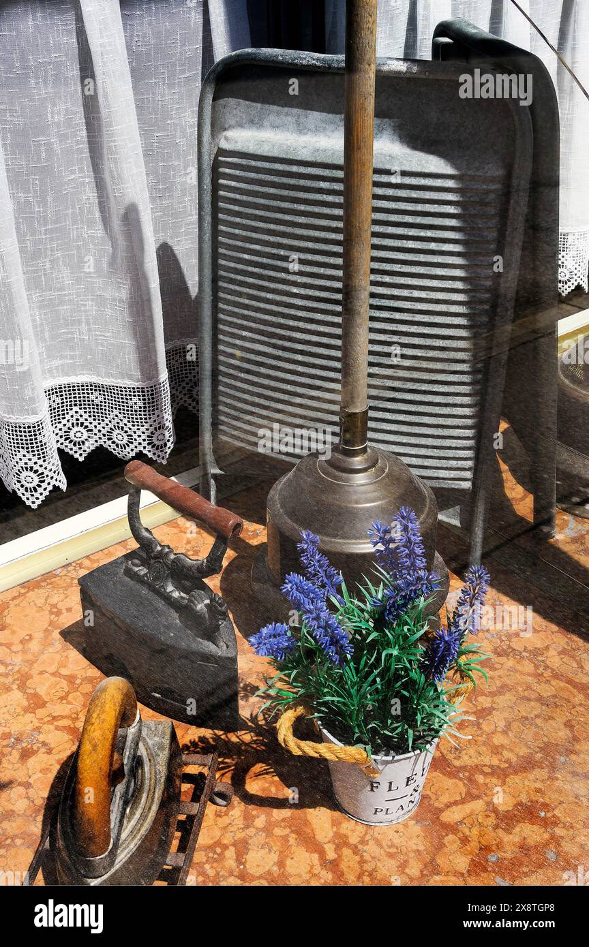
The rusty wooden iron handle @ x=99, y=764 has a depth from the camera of 93.9 centimeters.
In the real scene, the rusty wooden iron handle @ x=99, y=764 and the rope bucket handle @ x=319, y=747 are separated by 16.6 centimeters, point to point.
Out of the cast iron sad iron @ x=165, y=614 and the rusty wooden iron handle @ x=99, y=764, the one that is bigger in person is the cast iron sad iron.
